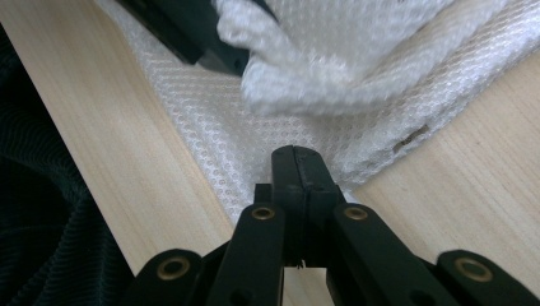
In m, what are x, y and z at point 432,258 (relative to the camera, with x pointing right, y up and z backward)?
(0.061, -0.039, -0.102)

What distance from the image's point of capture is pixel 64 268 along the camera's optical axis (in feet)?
0.47

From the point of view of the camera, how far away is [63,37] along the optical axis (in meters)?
0.15

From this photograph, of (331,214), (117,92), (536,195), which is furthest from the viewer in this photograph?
(117,92)

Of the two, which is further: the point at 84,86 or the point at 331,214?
the point at 84,86

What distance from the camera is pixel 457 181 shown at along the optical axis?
10.4 cm

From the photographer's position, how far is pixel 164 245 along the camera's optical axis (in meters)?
0.12

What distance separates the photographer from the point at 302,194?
63 mm

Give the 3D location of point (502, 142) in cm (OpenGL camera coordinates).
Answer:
(8.7, 0.4, -10.3)

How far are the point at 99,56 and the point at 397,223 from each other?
159 millimetres

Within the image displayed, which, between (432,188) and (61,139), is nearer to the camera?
(432,188)

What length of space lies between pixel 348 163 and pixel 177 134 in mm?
76

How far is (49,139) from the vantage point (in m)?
0.15

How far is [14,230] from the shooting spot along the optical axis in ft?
0.48

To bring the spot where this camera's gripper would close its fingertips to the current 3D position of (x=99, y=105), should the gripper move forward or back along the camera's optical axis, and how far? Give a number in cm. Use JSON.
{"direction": "forward", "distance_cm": 2.4}

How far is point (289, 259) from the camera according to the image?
6.9 cm

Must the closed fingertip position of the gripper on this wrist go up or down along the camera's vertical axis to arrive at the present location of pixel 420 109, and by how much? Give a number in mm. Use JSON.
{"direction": "up", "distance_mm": 23}

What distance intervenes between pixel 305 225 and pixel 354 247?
1.6 cm

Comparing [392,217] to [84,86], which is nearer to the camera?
[392,217]

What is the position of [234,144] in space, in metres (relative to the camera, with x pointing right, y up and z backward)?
(-0.013, 0.003, -0.107)

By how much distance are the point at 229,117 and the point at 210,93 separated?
0.01m

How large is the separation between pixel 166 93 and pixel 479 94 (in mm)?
129

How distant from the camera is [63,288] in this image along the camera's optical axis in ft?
0.47

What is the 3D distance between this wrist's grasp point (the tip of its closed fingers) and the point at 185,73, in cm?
6.1

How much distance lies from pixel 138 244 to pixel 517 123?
161 mm

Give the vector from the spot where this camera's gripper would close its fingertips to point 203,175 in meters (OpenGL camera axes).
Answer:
(-0.038, -0.003, -0.009)

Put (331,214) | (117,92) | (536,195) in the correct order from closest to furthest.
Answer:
(331,214) → (536,195) → (117,92)
